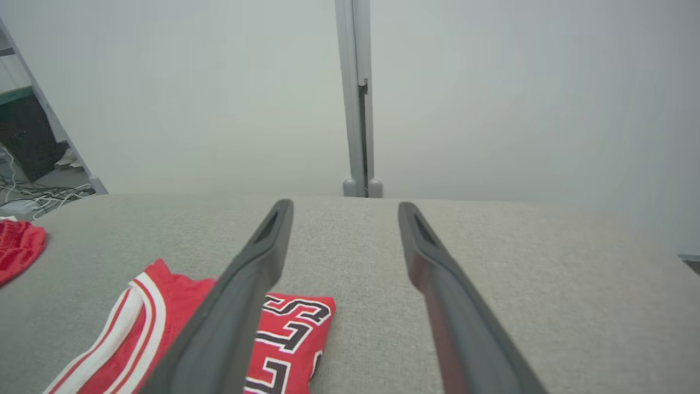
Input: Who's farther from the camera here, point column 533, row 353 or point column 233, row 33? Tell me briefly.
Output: That's point column 233, row 33.
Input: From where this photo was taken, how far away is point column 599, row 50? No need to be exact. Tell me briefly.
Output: Estimated at 19 inches.
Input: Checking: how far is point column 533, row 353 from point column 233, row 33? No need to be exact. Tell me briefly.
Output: Around 29 inches.
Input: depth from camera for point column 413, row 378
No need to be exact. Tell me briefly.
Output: Depth: 8 inches.
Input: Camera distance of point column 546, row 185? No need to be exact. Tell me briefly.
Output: It's 25 inches away.
